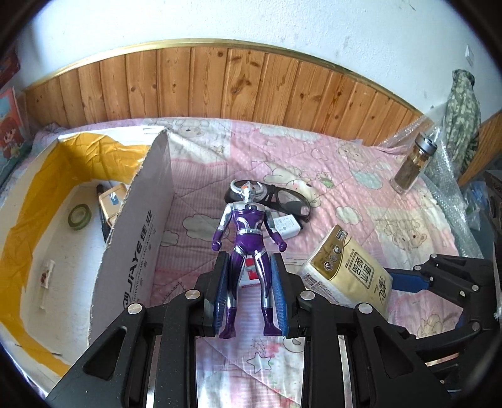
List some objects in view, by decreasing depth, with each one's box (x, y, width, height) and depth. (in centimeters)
- black sunglasses: [224, 180, 87, 42]; 31.0 cm
- black pen: [96, 184, 15, 59]; 22.4 cm
- beige small box: [298, 225, 94, 93]; 11.1 cm

